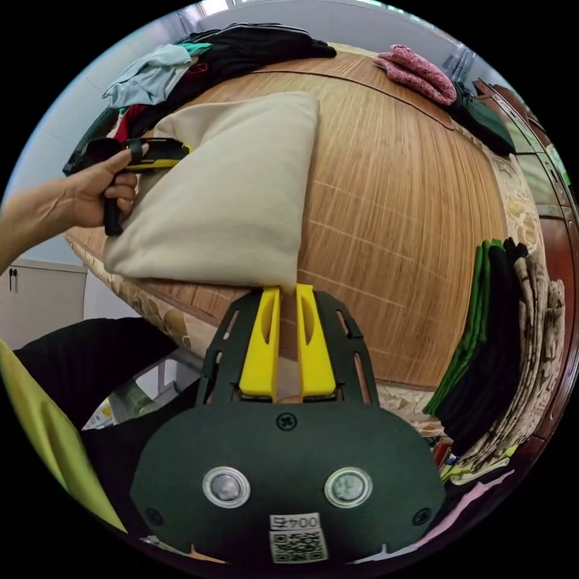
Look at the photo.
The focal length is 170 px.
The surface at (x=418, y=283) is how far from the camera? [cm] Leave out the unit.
24.2
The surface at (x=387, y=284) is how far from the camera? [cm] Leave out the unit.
24.7
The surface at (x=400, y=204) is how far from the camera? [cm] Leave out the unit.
24.8
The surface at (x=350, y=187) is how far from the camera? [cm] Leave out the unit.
25.5
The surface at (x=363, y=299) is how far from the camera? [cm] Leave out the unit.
24.9
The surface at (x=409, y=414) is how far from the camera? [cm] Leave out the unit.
24.0
